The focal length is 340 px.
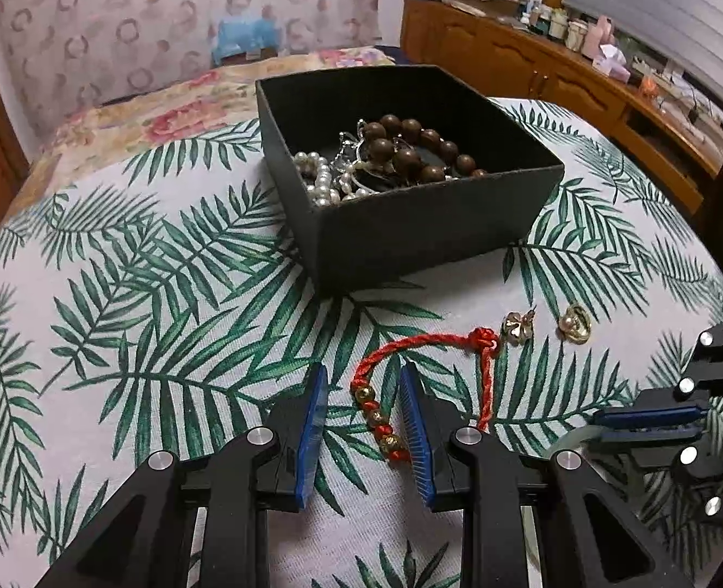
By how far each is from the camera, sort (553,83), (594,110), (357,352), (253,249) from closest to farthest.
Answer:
(357,352) → (253,249) → (594,110) → (553,83)

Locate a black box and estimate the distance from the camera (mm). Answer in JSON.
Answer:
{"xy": [420, 224], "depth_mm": 130}

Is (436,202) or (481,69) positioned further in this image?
(481,69)

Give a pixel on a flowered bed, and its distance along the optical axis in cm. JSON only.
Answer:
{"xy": [148, 110], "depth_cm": 83.9}

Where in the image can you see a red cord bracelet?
(420, 347)

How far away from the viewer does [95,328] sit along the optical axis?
0.13m

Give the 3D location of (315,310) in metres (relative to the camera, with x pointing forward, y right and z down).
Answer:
(0.149, -0.021, 0.008)

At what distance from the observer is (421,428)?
0.280ft

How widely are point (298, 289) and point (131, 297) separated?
91 mm

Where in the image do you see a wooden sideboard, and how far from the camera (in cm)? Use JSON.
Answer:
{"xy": [556, 67], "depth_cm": 92.3}

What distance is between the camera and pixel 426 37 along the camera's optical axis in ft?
4.96

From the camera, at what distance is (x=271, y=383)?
12.9 centimetres

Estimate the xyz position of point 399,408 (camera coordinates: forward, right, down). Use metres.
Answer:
(0.127, 0.015, 0.046)

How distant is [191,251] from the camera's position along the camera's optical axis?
16.2 cm

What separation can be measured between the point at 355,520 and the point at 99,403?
0.12 m

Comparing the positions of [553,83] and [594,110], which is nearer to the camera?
[594,110]

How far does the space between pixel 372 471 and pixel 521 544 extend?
0.08m

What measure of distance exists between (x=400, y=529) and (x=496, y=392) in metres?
0.07

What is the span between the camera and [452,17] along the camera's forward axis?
1259 millimetres

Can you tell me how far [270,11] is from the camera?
1.29 metres

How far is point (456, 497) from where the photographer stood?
64 mm
